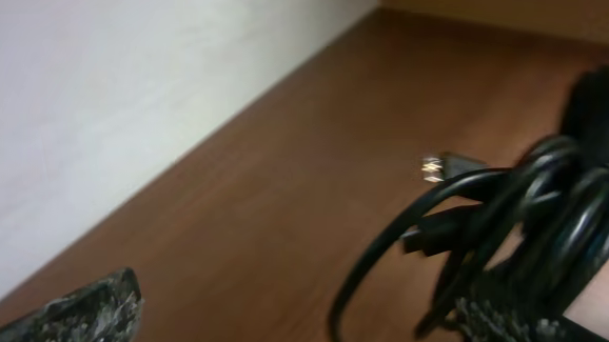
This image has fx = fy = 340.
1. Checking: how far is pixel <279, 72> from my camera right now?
78.7 cm
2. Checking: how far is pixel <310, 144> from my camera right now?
63.6 cm
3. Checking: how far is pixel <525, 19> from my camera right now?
74.5 cm
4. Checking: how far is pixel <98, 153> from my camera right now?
55.7 cm
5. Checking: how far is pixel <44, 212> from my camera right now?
53.2 cm
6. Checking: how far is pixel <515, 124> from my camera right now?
57.7 cm
